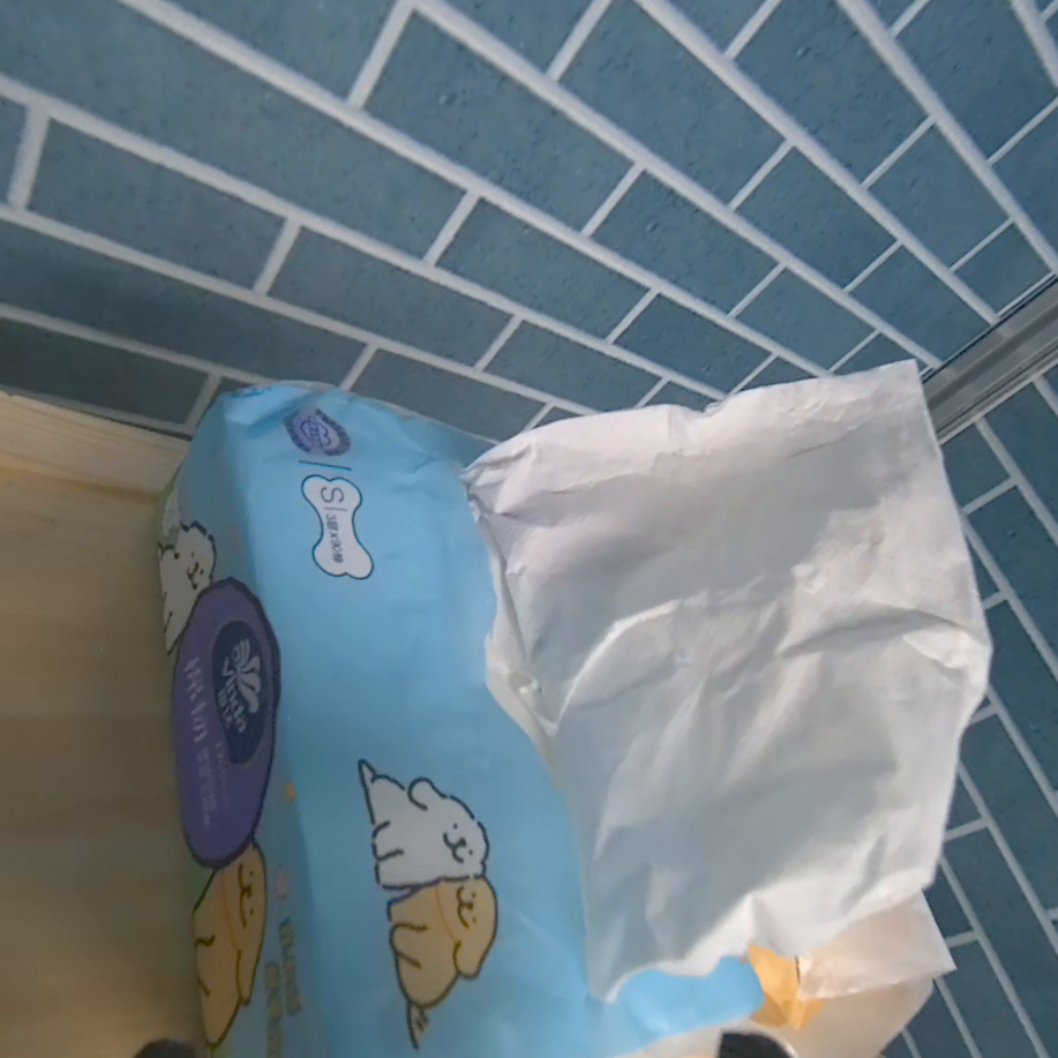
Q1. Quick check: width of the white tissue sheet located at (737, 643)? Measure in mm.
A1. 93 millimeters

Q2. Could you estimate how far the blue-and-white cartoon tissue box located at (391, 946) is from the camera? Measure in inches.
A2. 4.7 inches

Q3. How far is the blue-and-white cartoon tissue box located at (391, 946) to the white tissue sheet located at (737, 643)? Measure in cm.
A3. 8.5 centimeters

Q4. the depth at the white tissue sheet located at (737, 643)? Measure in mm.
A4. 153 millimeters

